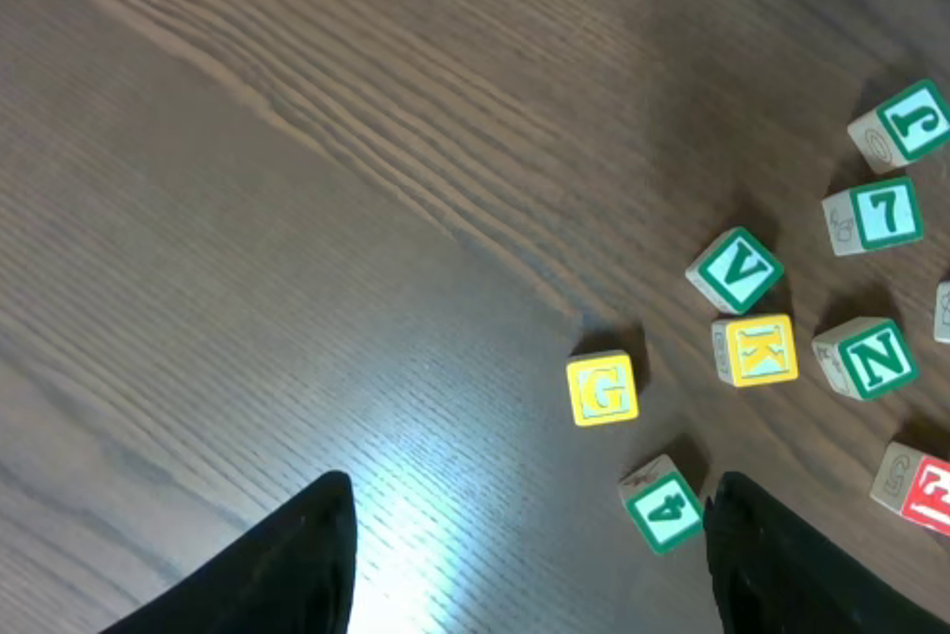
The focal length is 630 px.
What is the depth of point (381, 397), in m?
0.33
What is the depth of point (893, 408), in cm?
31.5
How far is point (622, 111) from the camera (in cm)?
32.7
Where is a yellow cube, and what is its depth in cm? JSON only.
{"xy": [601, 372], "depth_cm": 29.4}
